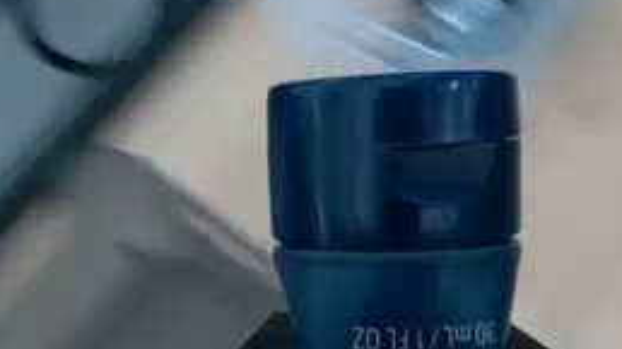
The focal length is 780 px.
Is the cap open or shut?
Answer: Shut.
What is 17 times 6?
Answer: 17 times 6 is 102.
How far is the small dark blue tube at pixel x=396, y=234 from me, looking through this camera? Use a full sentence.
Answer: The camera is separated from the small dark blue tube at pixel x=396, y=234 by 7.5 centimeters.
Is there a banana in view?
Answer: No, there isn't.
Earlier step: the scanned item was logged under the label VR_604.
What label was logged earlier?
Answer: The item was logged under the label VR_604.
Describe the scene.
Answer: A dark blue tube with a glossy cap is close to the camera, with upside-down white print on its body. Behind it is a blurry pale surface with a grey shape at the lower left and a dark diagonal edge at the upper left. Something shiny and clear or silvery is blurred near the top.
